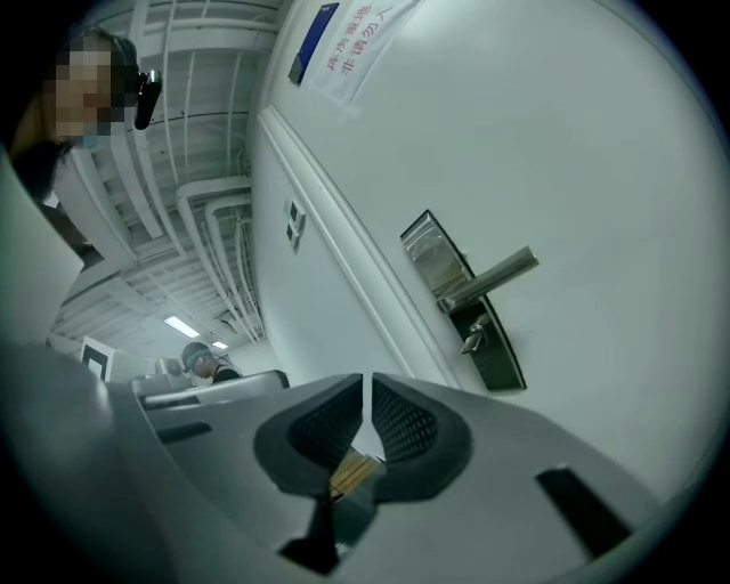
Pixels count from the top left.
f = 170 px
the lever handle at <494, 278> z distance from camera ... 15 centimeters.
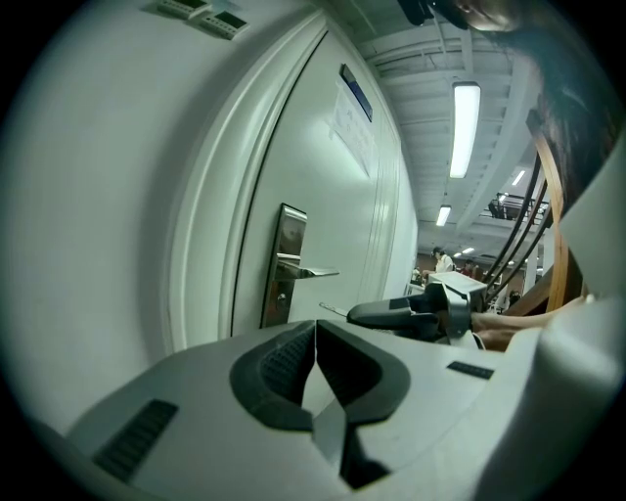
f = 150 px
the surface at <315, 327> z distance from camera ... 10 centimeters.
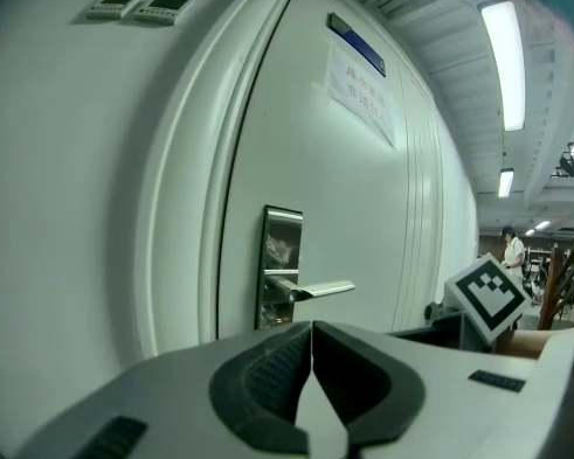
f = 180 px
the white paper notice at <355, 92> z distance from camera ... 39 centimeters.
